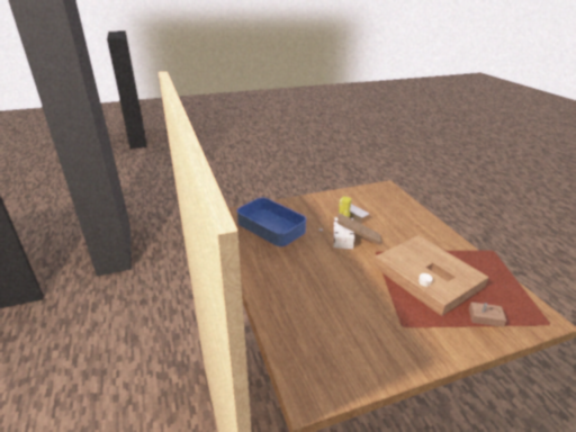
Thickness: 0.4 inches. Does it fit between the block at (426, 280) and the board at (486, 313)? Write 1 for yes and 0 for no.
1
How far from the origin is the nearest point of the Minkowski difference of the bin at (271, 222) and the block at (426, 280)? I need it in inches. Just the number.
8.6
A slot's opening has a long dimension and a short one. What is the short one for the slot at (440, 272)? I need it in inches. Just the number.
1.2
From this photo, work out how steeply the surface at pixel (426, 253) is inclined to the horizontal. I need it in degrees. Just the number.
0
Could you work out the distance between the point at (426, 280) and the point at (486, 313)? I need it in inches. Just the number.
5.3
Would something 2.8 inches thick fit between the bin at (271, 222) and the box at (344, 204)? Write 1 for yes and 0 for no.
1
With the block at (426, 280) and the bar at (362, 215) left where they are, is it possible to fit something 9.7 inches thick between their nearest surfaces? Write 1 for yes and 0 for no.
0
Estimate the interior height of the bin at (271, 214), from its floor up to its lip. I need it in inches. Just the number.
1.6
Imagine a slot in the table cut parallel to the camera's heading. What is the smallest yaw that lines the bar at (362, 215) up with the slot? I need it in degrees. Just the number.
40
